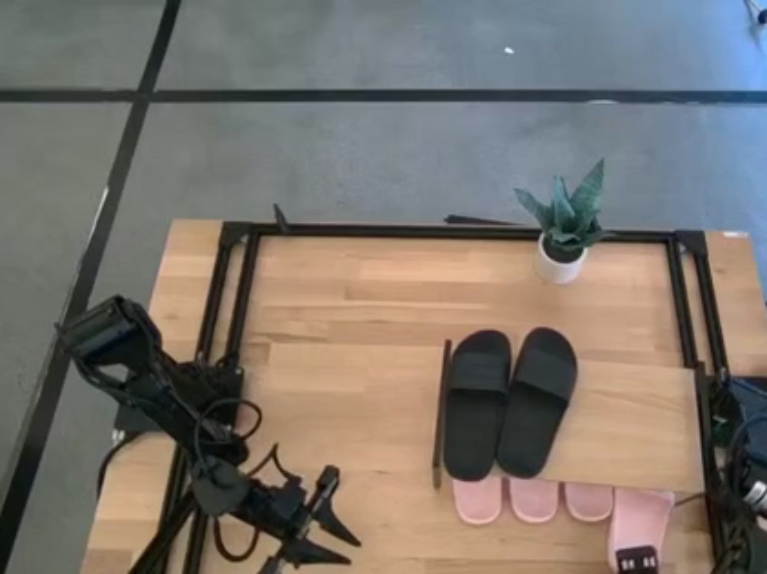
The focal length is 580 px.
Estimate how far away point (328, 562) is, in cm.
78.3
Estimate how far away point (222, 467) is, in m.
0.740
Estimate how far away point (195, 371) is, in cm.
90.9
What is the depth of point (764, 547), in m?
0.627
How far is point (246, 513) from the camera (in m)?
0.789
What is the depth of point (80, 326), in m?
0.665
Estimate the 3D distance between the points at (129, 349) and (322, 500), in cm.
32.5
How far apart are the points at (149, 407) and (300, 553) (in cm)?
26.7
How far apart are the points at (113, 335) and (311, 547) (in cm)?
36.6
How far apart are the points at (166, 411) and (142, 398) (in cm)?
3.9
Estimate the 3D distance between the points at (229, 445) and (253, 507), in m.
0.092
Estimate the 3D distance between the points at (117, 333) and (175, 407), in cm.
11.5
